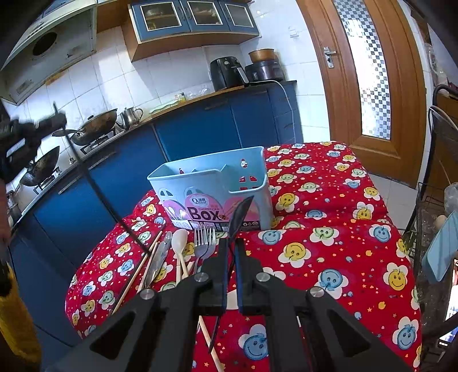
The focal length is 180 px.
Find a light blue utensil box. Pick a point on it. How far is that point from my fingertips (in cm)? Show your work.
Where the fingertips would meet: at (231, 247), depth: about 12.9 cm
Light blue utensil box: at (204, 187), depth: about 24.1 cm
Forward = object depth - fingertip depth = 24.1 - 12.9 = 11.2 cm
Right of the fingertips: about -3.6 cm
Down from the fingertips: about -5.2 cm
Total distance = sqrt(forward^2 + right^2 + down^2) = sqrt(11.2^2 + (-3.6)^2 + (-5.2)^2) = 12.9 cm
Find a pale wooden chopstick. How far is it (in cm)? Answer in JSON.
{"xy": [132, 278], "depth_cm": 23.6}
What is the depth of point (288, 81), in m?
1.17
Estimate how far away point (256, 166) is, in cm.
26.6
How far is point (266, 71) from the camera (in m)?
1.13
